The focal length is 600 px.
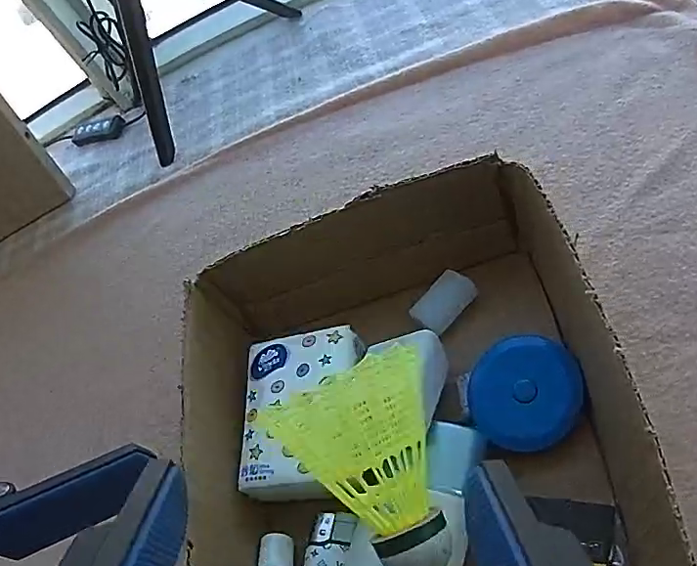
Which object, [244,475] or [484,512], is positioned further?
[244,475]

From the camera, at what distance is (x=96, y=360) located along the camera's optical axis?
1.245ft

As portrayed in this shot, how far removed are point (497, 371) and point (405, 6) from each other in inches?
14.03

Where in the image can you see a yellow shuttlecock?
(370, 431)

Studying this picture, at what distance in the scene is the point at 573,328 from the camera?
0.777 ft

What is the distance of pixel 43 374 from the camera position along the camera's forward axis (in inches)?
15.51

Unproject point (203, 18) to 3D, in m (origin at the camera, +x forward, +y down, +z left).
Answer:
(0.567, -0.275, 0.146)

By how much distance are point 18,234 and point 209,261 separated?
27.3cm

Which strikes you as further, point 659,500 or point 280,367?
point 280,367

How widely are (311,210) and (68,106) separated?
391mm

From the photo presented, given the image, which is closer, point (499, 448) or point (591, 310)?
point (591, 310)

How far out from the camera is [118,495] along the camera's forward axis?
157 millimetres

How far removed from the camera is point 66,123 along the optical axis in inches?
23.00

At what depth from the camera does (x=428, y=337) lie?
0.842 ft

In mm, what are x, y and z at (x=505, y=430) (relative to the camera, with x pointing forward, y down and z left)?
(233, 59, -64)

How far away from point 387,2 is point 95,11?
271 mm

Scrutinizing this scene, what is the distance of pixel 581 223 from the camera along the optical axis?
297 mm

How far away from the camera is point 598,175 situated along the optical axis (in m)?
0.31

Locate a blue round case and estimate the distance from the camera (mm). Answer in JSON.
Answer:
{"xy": [527, 392], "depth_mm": 237}
